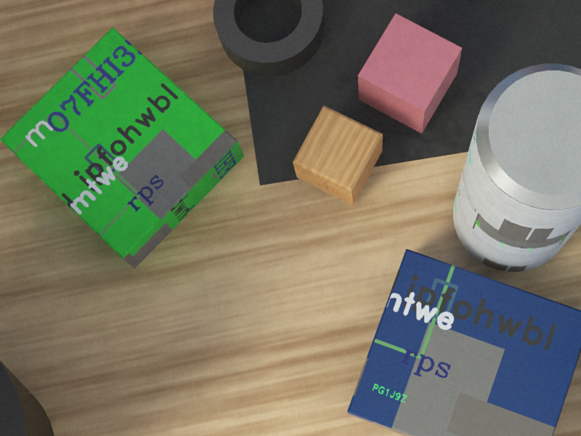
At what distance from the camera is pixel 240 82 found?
1.795 ft

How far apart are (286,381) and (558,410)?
0.396ft

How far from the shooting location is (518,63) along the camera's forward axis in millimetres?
537

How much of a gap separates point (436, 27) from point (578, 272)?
0.134 meters

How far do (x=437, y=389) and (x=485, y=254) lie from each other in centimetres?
6.2

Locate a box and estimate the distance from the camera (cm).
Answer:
(123, 147), 51.6 cm

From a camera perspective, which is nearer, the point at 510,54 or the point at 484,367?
the point at 484,367

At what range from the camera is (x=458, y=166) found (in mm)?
530

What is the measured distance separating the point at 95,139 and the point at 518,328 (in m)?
0.206

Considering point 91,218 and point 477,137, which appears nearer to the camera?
point 477,137

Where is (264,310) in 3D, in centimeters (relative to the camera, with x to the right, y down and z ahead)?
(-1.2, 4.2, 52.2)

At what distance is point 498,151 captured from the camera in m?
0.393

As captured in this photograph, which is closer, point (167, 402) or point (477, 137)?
point (477, 137)

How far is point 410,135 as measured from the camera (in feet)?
1.751

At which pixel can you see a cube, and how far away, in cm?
[338, 155], 50.3 cm

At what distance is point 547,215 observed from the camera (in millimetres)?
400

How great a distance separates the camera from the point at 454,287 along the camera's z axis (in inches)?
19.25

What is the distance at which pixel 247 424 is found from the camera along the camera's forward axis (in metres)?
0.512

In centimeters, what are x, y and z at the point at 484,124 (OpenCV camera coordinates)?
(6.7, -3.3, 39.7)
